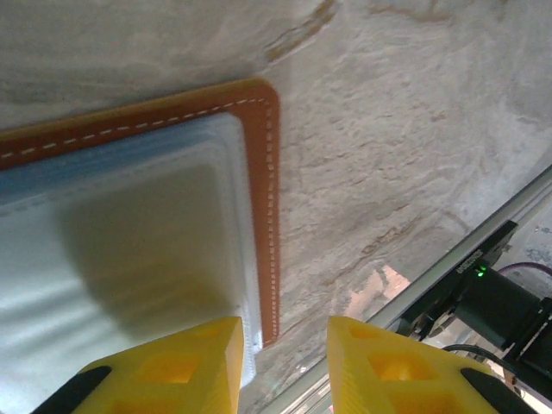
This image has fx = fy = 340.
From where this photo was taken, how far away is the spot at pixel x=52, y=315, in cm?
I'd say 6.7 cm.
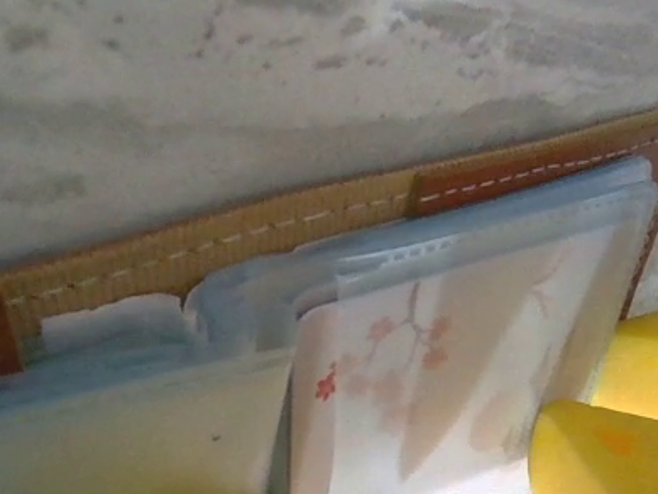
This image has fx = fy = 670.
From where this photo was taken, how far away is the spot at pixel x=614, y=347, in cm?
I'd say 11.6 cm.
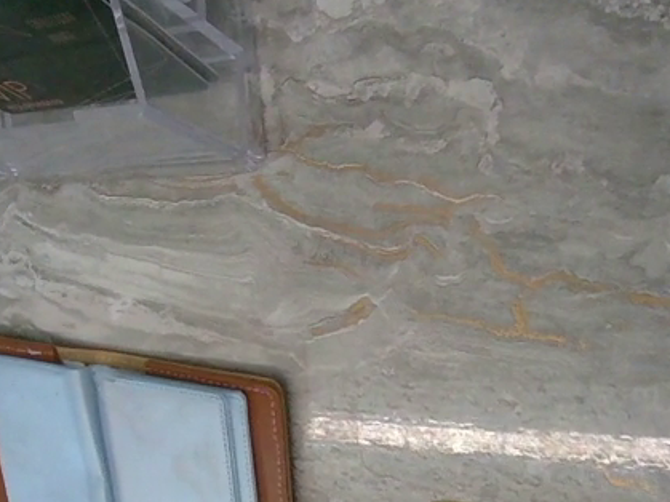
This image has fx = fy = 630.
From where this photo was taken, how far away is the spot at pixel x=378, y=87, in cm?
I'd say 16.9 cm.
